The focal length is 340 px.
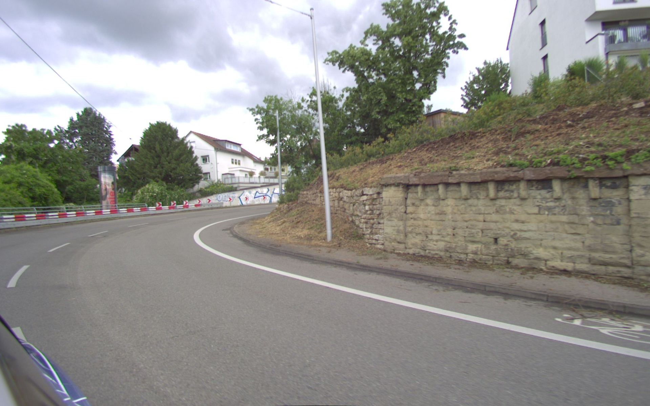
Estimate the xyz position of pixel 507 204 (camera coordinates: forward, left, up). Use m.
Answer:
(7.78, -4.31, -0.06)

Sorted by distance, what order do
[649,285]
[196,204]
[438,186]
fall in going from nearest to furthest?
[649,285] → [438,186] → [196,204]

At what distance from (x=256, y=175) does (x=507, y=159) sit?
58.0 metres

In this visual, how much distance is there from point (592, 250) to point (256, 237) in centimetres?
1227

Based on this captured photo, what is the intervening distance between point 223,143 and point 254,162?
6785 millimetres

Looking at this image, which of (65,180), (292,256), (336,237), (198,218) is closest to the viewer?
(292,256)

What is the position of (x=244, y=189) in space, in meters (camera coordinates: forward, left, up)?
(54.12, 12.13, 1.84)

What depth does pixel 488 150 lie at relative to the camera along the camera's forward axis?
9.64 meters

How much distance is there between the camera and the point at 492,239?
787cm

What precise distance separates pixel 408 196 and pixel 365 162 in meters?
7.55

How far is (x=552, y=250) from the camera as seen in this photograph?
23.2 feet

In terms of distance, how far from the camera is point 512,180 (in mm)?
7695

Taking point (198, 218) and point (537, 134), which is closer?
point (537, 134)

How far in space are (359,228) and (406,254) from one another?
8.65 ft

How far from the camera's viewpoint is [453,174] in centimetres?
841

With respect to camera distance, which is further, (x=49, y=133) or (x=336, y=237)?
(x=49, y=133)

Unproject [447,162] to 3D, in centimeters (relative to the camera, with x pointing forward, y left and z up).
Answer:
(975, -367, 109)

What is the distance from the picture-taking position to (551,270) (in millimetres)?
7016

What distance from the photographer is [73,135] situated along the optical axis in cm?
6158

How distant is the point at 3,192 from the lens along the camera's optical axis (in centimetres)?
2557

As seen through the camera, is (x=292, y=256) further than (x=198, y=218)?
No

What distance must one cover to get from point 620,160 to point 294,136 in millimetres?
25771

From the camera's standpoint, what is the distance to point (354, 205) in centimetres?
1221
